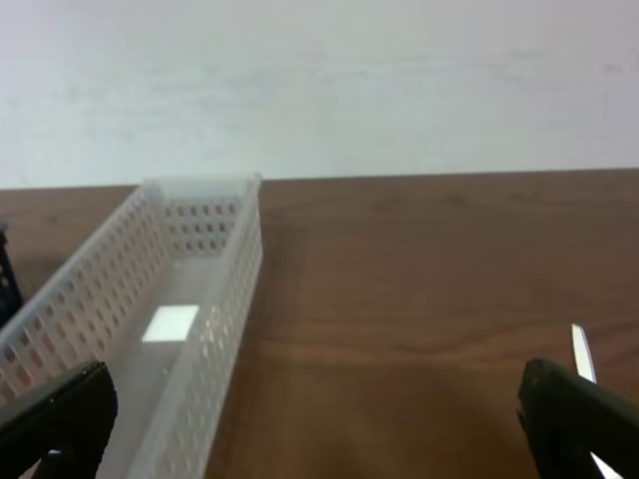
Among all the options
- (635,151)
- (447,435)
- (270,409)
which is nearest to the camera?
(447,435)

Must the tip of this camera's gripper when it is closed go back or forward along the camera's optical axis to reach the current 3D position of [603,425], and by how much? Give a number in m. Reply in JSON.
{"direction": "back", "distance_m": 0.024}

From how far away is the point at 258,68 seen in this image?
0.54m

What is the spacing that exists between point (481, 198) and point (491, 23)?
20.2cm

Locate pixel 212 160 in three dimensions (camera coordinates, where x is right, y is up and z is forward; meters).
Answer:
(-0.155, 0.115, 0.621)

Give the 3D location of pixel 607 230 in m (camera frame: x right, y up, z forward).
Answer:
(0.300, 0.009, 0.454)

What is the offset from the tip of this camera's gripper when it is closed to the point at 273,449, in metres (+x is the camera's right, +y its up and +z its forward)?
(-0.026, -0.097, 0.176)

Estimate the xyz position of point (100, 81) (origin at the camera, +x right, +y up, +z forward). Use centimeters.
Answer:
(-29.7, 21.4, 57.3)

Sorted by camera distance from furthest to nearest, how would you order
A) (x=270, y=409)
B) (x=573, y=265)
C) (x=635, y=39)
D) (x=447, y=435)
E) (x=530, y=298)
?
(x=635, y=39)
(x=573, y=265)
(x=530, y=298)
(x=270, y=409)
(x=447, y=435)

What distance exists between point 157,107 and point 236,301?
1.226 feet

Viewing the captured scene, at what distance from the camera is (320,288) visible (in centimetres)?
40.8

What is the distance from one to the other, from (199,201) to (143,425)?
0.679ft

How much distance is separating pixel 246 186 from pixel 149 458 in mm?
264

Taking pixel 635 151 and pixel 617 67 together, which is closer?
pixel 617 67

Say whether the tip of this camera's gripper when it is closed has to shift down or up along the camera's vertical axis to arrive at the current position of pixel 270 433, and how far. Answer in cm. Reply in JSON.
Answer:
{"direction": "down", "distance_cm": 9.2}

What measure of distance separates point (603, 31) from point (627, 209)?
0.20 meters

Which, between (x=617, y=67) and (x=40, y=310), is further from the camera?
(x=617, y=67)

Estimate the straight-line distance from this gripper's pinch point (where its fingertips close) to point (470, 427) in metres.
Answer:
0.22

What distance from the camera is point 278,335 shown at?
1.171 feet

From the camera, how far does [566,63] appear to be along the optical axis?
511 mm

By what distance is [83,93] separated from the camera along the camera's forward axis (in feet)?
1.92

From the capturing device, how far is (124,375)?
1.075 ft

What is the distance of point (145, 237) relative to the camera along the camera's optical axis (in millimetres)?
405

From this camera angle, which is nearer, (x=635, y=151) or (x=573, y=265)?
(x=573, y=265)

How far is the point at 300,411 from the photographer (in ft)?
0.96

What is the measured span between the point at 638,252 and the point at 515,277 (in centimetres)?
13.0

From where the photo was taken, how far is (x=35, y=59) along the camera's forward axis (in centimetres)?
56.6
